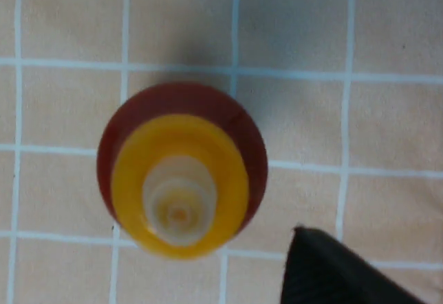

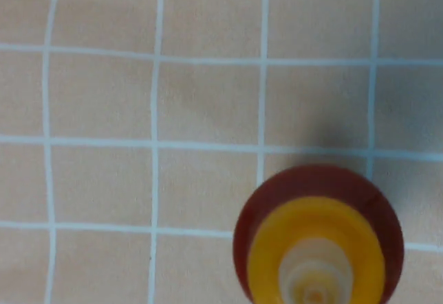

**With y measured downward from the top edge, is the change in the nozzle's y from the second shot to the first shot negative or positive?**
negative

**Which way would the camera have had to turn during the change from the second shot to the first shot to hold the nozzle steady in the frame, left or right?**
left

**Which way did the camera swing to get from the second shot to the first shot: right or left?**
right

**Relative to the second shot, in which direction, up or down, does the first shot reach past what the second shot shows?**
down

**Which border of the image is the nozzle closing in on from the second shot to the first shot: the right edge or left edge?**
left edge

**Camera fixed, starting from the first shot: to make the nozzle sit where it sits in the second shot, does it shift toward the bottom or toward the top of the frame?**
toward the bottom

